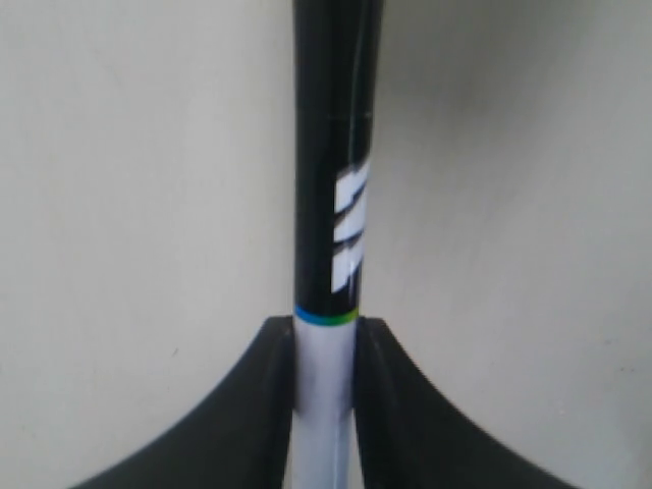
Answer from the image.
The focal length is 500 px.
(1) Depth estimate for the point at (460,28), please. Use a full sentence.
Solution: Judging by eye, the point at (460,28) is 119 millimetres from the camera.
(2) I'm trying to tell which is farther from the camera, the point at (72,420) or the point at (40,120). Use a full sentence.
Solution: From the camera's viewpoint, the farther of the point at (72,420) and the point at (40,120) is the point at (72,420).
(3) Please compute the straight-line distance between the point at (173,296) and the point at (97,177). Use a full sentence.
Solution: The direct distance between the point at (173,296) and the point at (97,177) works out to 48 millimetres.
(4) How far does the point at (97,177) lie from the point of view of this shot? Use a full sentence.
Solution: The point at (97,177) appears at a camera distance of 146 millimetres.
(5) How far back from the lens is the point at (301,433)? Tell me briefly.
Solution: The depth of the point at (301,433) is 114 millimetres.
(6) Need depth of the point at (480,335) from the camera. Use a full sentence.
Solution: Judging by eye, the point at (480,335) is 176 millimetres from the camera.
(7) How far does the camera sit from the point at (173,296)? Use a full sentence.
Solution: Looking through the camera, the point at (173,296) is about 171 millimetres away.
